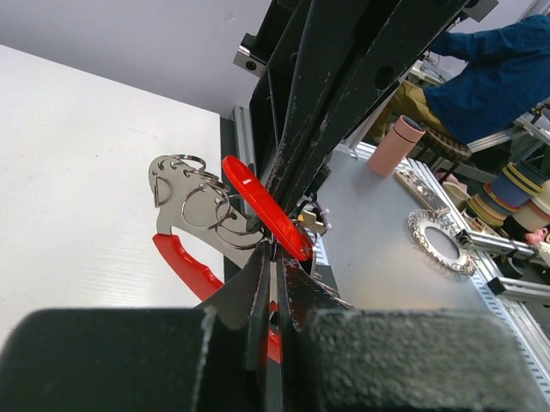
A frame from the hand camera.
At the same range, which of the glossy red tag at (267, 210) or the pink tumbler would return fewer points to a depth camera?
the glossy red tag
Which of the pink tumbler or the glossy red tag at (267, 210) would throw a shadow covering less area if both stood equally far from a single light?
the glossy red tag
Which wording, farther from or closer to, turns 'the pink tumbler is ___ the lens than the glossy red tag at (267, 210)' into a correct statement?
farther from
Which side of the pink tumbler, right or left in the camera view, faces away from the glossy red tag at (267, 210)?
right
From the camera, which is not to the left of the other, the pink tumbler or the glossy red tag at (267, 210)?
the pink tumbler
If a robot cleared objects in order of distance from the camera, nearest first, would the glossy red tag at (267, 210) be cleared before the pink tumbler?
yes
